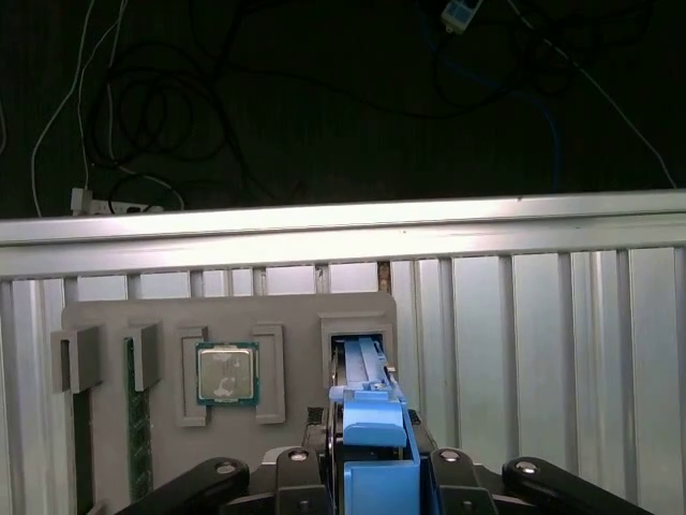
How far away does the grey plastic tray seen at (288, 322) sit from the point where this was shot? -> 262mm
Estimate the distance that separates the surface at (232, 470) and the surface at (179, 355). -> 164mm
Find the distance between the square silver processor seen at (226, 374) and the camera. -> 250mm
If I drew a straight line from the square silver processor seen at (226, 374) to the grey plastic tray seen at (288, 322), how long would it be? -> 48mm
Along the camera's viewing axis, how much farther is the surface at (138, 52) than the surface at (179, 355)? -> 833mm
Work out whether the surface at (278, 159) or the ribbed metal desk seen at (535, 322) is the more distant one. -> the surface at (278, 159)
